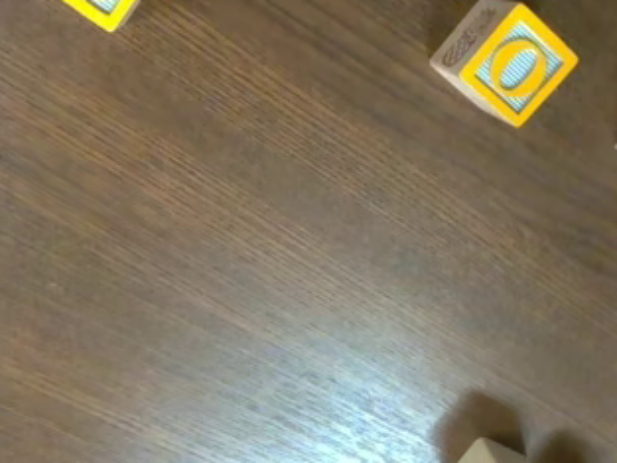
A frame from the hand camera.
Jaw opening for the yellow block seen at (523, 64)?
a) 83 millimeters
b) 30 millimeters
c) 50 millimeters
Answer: b
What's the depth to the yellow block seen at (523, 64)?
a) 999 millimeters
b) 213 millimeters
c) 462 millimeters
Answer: b
